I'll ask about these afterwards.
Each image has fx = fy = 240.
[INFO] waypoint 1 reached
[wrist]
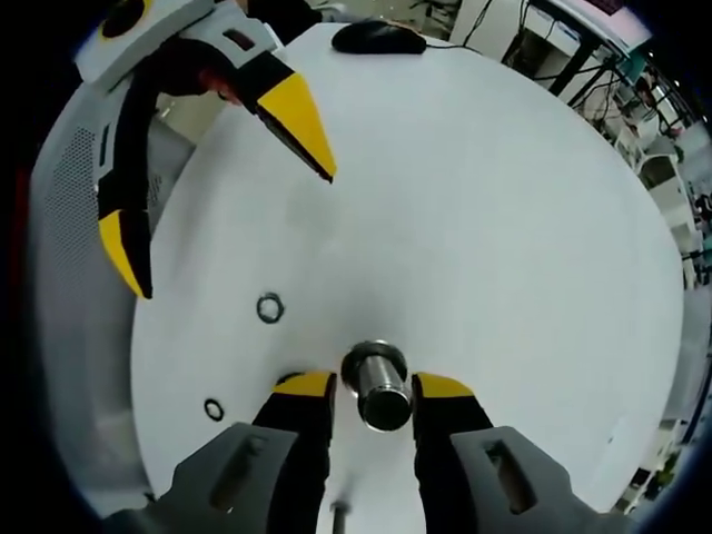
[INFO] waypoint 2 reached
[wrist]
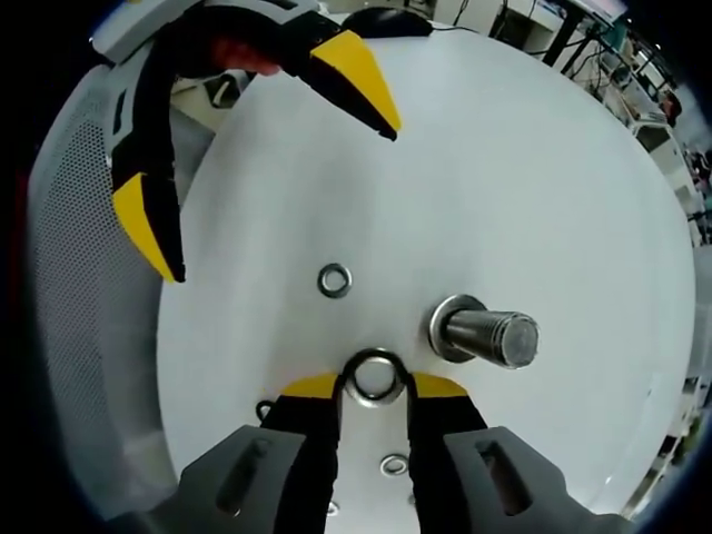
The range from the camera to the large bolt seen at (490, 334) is 69 mm.
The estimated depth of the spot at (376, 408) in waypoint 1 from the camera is 71 mm.
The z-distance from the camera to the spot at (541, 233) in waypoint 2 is 131 mm.
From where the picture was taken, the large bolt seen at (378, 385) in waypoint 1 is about 77 mm away.
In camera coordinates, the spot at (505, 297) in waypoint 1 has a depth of 145 mm.
